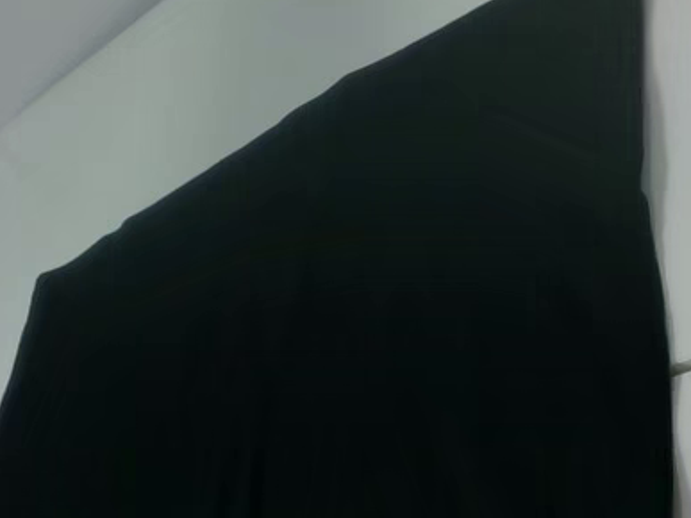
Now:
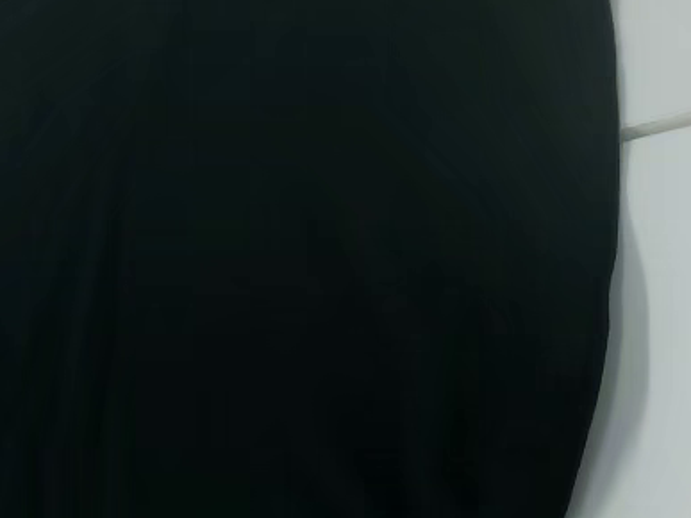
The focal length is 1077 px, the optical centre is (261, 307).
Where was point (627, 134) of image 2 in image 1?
[677, 369]
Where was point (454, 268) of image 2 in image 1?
[540, 496]
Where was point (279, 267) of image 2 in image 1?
[396, 500]
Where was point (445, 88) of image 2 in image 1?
[523, 336]
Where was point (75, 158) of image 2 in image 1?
[226, 410]
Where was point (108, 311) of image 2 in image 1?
out of view
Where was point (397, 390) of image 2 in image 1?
out of view
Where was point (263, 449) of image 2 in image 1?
out of view
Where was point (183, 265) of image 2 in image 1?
[316, 501]
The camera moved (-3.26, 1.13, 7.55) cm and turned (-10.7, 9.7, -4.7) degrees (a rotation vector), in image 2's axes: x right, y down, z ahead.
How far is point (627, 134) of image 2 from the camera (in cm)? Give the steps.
Match in image 1: (677, 369)
Lens distortion: small
Corrected for the turn = (677, 369) rotated by (10.7, -9.7, 4.7) degrees = (481, 194)
Shift in x = 481 - 627 = -146 px
Pixels from centre = 481 - 261 = 220 px
Depth = (focal length * move right - pixels from centre * move ahead) / shift = (1077 * (-3.26) - 220 * 7.55) / (-146) = (-3511.02 - 1661) / (-146) = -5172.02 / (-146) = 35.4 cm
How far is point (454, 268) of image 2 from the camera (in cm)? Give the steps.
Match in image 1: (540, 496)
Lens distortion: small
Corrected for the turn = (540, 496) rotated by (10.7, -9.7, 4.7) degrees = (341, 304)
Shift in x = 341 - 454 = -113 px
Pixels from centre = 341 - 261 = 80 px
Depth = (focal length * move right - pixels from centre * move ahead) / shift = (1077 * (-3.26) - 80 * 7.55) / (-113) = (-3511.02 - 604) / (-113) = -4115.02 / (-113) = 36.4 cm
